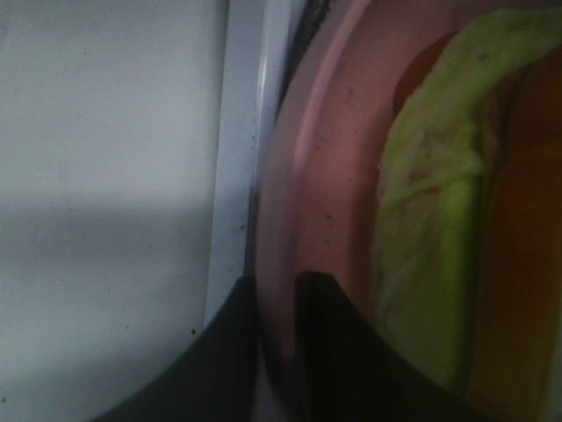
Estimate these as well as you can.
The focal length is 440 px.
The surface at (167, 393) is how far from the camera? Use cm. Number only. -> 6.7
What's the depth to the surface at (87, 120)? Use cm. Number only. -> 14.7
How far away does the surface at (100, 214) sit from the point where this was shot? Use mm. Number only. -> 151
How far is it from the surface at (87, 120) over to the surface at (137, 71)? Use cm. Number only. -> 2.4
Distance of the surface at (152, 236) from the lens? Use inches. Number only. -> 6.2
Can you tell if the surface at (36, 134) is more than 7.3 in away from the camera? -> No
